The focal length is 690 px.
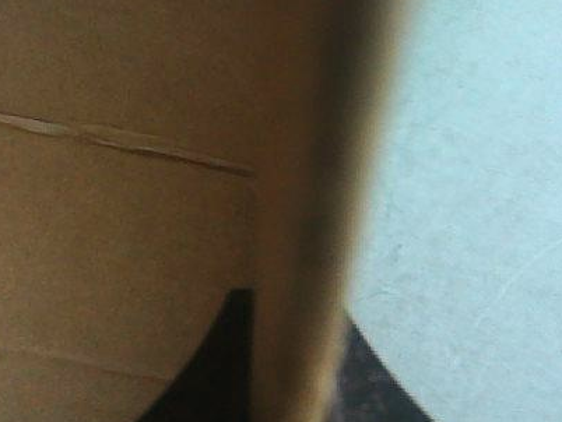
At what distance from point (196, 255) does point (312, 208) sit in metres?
0.036

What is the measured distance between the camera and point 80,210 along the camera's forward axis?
18.0 cm

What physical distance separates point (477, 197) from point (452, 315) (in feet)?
0.114

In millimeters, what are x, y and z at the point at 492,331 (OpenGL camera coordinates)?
(56, -32, -187)

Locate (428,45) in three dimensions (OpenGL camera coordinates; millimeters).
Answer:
(45, 51, -210)

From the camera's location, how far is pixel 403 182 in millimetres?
197

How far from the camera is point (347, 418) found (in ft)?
0.267

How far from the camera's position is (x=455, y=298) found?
189 millimetres

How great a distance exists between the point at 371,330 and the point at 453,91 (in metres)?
0.076

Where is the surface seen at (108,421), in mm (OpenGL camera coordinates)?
(-41, -50, -170)

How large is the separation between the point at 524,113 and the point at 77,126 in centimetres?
13.0

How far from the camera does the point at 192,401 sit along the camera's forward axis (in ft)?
0.276

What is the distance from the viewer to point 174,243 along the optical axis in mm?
181

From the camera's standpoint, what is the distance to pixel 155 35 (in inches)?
7.60

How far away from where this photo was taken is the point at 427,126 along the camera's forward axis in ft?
0.666

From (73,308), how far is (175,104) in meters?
0.060

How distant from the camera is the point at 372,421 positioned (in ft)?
0.266

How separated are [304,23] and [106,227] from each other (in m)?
0.086
